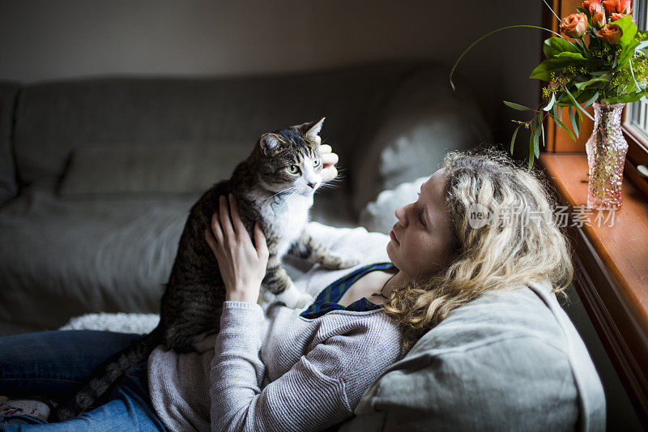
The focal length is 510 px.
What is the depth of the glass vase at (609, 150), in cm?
126.3
